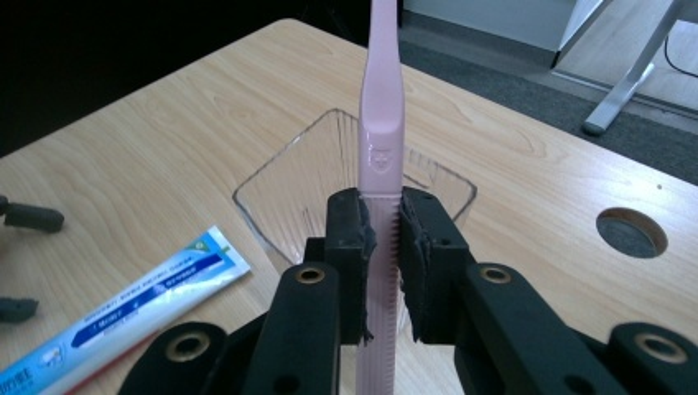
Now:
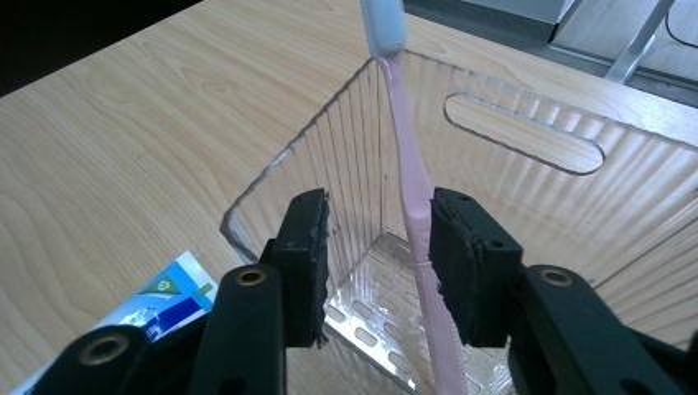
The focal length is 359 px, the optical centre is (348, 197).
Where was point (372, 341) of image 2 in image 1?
hidden
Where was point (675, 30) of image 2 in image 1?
[675, 59]
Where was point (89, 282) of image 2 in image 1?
[150, 243]
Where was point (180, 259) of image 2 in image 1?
[209, 230]
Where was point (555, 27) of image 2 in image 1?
[557, 54]
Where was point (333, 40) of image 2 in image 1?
[329, 79]
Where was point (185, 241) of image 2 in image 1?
[213, 219]
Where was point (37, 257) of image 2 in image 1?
[116, 227]
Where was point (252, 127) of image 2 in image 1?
[263, 144]
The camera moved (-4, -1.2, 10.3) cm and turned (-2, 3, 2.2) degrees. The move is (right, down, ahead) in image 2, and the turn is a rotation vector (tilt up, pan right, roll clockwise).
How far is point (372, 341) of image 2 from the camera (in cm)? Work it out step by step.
Same point in image 1: hidden, so can't triangulate
Depth ≈ 18.0 cm
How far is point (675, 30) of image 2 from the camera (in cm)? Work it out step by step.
Same point in image 1: (675, 59)
Lens distortion: small
With the camera's turn undone = (675, 59) rotated by (2, -3, -2.2) degrees = (641, 39)
Shift in x = 641 − 675 = -34 px
Pixels from centre = 641 − 348 = 293 px
Depth = (focal length × move right − pixels from centre × move ahead) ÷ shift = (359 × (-4) − 293 × 10.3) ÷ (-34) = (-1436 − 3017.9) ÷ (-34) = -4453.9 ÷ (-34) = 131.0 cm
